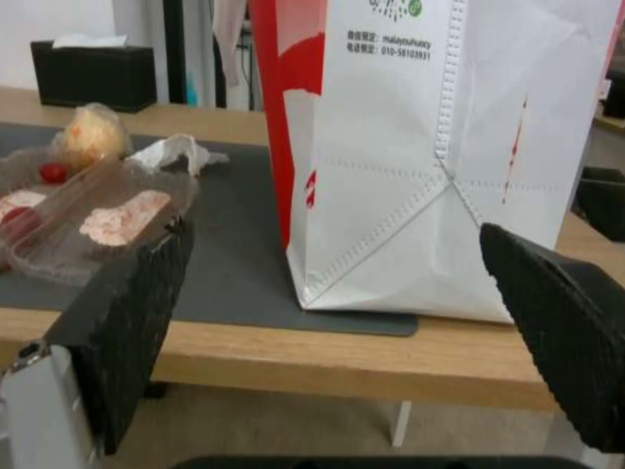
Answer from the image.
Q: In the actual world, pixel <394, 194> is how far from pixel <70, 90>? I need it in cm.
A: My estimate is 78.3 cm.
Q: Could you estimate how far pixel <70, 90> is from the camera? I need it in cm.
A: The camera is 73.3 cm from pixel <70, 90>.
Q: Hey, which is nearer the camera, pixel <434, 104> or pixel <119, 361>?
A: The closer one is pixel <119, 361>.
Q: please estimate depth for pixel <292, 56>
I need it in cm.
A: Its depth is about 25.7 cm.
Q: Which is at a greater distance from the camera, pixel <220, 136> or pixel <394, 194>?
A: It's pixel <220, 136>.
